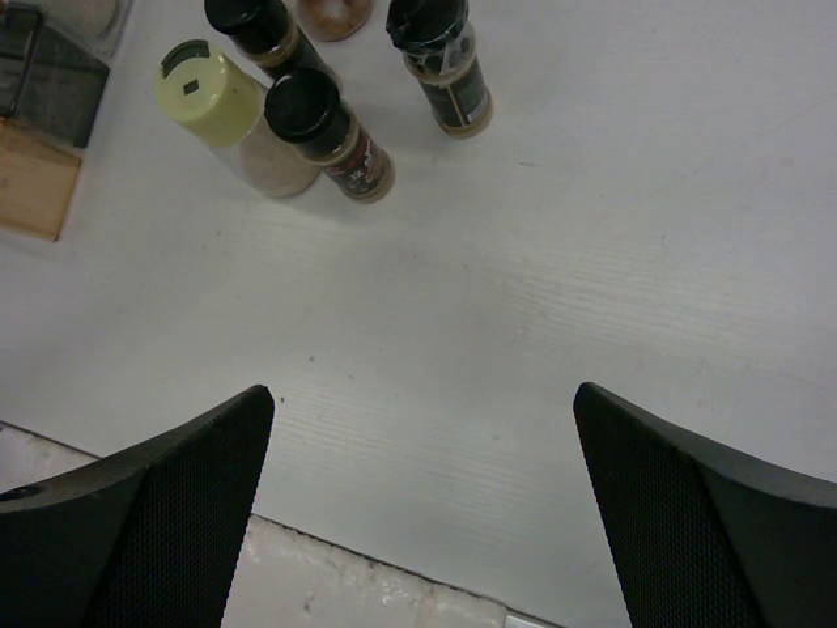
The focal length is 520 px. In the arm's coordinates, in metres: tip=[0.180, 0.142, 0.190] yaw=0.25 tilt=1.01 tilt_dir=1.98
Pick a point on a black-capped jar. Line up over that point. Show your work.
Black-capped jar: pixel (306, 111)
Spot straight below the gripper: (499, 382)
Error right in the image ≈ -0.079 m
Error up in the image ≈ 0.134 m
Image right, in the arm's axes = (cos(yaw), sin(yaw)) = (cos(0.25), sin(0.25)) = (0.969, 0.247)
Image up, in the arm's axes = (-sin(yaw), cos(yaw)) = (-0.247, 0.969)
Move = error right * image right + error up * image up = -0.079 * (0.969, 0.247) + 0.134 * (-0.247, 0.969) = (-0.110, 0.110) m
New position = tip + move = (0.180, 0.142) + (-0.110, 0.110) = (0.070, 0.252) m
Length of the move = sqrt((-0.110)^2 + 0.110^2) = 0.156 m
Lined up before the move (within 0.02 m)? 0.156 >= 0.02, so no
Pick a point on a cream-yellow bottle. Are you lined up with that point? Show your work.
Cream-yellow bottle: pixel (204, 92)
Spot straight below the gripper: (499, 382)
Error right in the image ≈ -0.138 m
Error up in the image ≈ 0.153 m
Image right, in the arm's axes = (cos(yaw), sin(yaw)) = (cos(0.25), sin(0.25)) = (0.969, 0.247)
Image up, in the arm's axes = (-sin(yaw), cos(yaw)) = (-0.247, 0.969)
Move = error right * image right + error up * image up = -0.138 * (0.969, 0.247) + 0.153 * (-0.247, 0.969) = (-0.172, 0.114) m
New position = tip + move = (0.180, 0.142) + (-0.172, 0.114) = (0.008, 0.256) m
Length of the move = sqrt((-0.172)^2 + 0.114^2) = 0.206 m
Lined up (within 0.02 m)? 0.206 >= 0.02, so no
